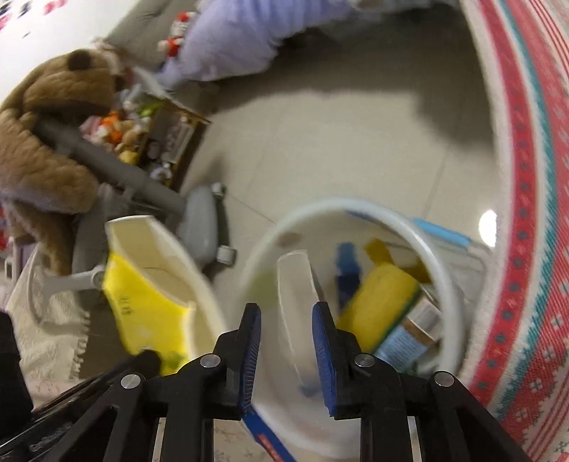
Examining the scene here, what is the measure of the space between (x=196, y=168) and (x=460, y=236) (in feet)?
4.02

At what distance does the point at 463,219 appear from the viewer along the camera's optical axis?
0.37 m

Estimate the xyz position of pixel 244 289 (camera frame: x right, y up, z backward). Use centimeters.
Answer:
(-3.9, -4.4, -23.1)

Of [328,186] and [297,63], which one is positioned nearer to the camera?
[328,186]

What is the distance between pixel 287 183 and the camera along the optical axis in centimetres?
71.7

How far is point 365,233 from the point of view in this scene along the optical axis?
19.5 cm

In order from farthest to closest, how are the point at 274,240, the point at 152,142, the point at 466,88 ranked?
the point at 152,142, the point at 466,88, the point at 274,240

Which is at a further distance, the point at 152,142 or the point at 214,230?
the point at 152,142

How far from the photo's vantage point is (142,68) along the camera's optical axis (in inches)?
43.50

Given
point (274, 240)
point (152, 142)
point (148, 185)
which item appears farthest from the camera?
point (152, 142)

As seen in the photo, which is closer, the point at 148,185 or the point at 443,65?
the point at 443,65

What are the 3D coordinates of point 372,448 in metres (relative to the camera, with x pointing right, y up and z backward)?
(0.017, -0.041, -0.038)

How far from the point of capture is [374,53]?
0.58m

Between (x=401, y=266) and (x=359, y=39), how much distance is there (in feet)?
2.48

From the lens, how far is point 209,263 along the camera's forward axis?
0.91 meters

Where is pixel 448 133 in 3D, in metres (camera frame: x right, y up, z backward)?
(0.312, 0.206, -0.413)

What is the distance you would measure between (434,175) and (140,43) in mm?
1449

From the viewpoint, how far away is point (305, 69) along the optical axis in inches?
31.44

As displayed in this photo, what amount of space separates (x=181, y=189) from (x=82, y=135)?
735 mm

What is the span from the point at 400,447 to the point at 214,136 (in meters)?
1.36

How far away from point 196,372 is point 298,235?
0.17 meters

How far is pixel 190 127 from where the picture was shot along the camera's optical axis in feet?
4.24

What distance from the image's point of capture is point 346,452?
129 mm
